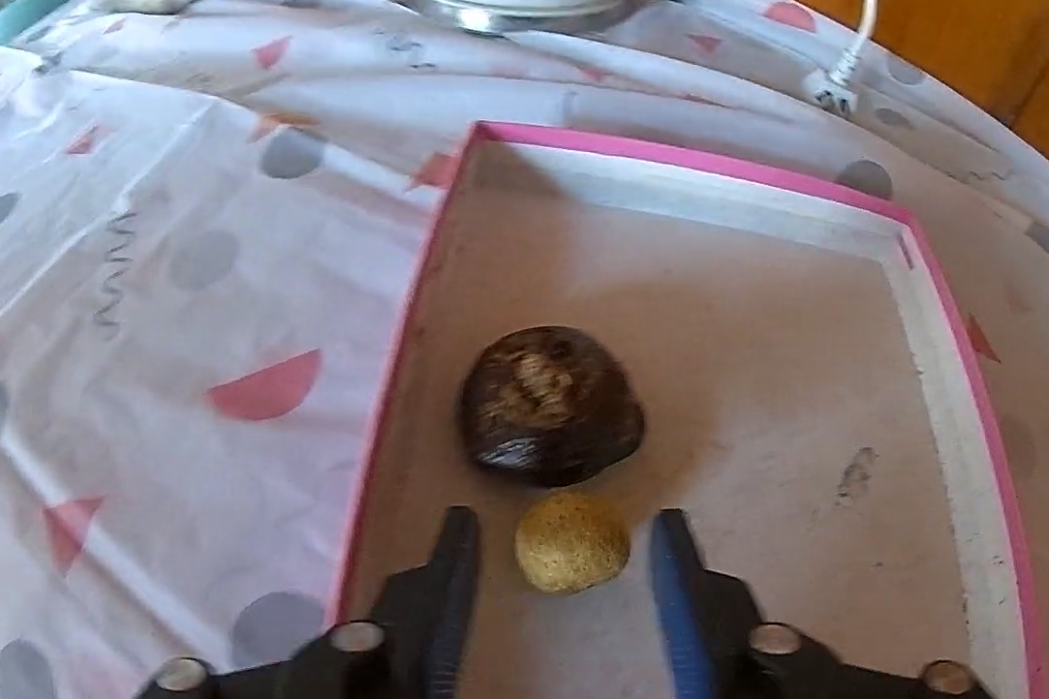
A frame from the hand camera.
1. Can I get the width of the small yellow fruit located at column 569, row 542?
About 0.027 m
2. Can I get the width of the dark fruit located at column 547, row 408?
About 0.046 m
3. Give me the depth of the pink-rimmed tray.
About 0.207 m
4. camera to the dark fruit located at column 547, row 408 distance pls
About 0.145 m
